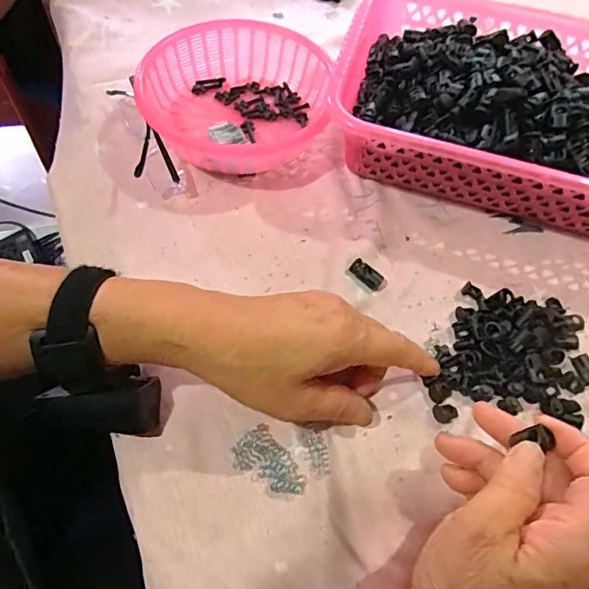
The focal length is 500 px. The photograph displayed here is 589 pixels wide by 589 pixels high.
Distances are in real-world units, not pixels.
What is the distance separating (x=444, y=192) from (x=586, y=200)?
100 millimetres

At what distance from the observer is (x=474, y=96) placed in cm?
38.5

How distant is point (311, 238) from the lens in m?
0.402

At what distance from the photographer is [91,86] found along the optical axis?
455 mm

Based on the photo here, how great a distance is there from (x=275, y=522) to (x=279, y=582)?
0.029 m

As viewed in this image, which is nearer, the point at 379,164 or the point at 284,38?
the point at 379,164

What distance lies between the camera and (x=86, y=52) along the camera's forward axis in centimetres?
47.7

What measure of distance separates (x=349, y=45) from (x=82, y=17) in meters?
0.298

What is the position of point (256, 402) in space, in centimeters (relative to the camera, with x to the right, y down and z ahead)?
(-2.2, 5.9, 28.1)

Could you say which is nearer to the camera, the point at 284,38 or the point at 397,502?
the point at 397,502

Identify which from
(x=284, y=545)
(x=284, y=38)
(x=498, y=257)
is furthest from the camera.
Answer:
(x=284, y=38)

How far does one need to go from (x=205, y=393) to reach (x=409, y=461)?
0.134 m

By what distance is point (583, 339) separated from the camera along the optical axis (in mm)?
379

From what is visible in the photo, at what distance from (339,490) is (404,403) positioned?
71mm

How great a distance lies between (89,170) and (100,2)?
0.788 ft

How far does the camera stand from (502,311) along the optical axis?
369 millimetres

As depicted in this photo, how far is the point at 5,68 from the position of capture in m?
0.605

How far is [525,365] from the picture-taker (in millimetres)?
348

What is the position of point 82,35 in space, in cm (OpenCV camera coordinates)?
(-21.7, -26.5, 48.5)

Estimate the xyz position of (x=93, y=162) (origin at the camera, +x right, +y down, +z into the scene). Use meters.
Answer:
(-0.175, -0.115, 0.418)

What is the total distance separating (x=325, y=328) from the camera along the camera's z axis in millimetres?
280

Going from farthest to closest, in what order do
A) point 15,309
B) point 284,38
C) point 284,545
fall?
point 284,38 > point 284,545 > point 15,309
